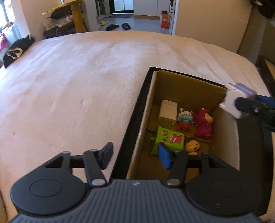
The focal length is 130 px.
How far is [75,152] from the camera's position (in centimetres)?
24.4

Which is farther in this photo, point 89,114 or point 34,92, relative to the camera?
point 34,92

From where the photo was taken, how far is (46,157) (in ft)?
0.773

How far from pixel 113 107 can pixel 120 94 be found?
0.044 meters

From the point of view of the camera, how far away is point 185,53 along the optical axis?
0.470 metres

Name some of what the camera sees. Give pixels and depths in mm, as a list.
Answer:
- bed (77, 77): 384 mm
- cardboard box (172, 82): 233 mm

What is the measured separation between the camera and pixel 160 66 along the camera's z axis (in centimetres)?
40.7

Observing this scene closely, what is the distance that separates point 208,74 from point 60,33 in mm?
1505

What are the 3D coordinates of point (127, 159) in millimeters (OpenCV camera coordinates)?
(-15, 87, 230)

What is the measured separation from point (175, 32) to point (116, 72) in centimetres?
141.3

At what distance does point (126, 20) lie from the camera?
2.152m

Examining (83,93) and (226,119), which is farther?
(83,93)

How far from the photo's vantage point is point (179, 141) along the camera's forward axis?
0.665 ft

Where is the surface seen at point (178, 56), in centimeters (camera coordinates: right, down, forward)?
(16.8, -22.6, 44.8)

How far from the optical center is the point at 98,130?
0.893 feet

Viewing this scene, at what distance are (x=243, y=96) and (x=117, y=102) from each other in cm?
26.9

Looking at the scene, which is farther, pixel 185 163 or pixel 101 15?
pixel 101 15

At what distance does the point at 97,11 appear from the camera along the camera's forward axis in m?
2.263
